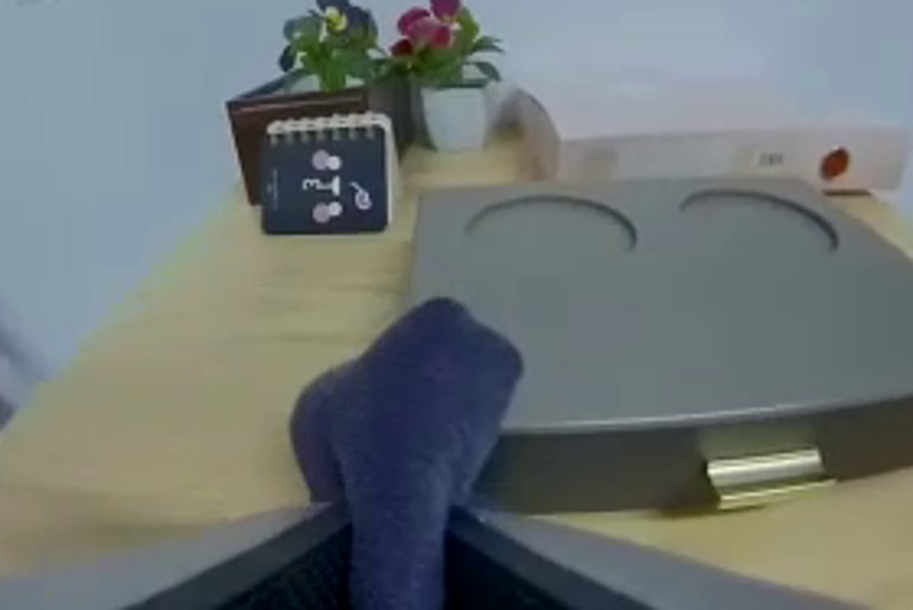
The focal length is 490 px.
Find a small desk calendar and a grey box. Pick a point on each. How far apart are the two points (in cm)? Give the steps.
Small desk calendar: at (327, 181), depth ≈ 36.1 cm
Grey box: at (689, 327), depth ≈ 15.6 cm
Offset across the image ≈ 17.7 cm
Depth offset = 36.1 − 15.6 = 20.5 cm
Total distance = √(offset across the image² + depth offset²) = √(17.7² + 20.5²) = 27.1 cm
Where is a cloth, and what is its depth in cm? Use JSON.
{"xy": [392, 435], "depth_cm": 10.3}
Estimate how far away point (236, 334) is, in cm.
26.4
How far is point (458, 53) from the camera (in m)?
0.450
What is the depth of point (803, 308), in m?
0.156
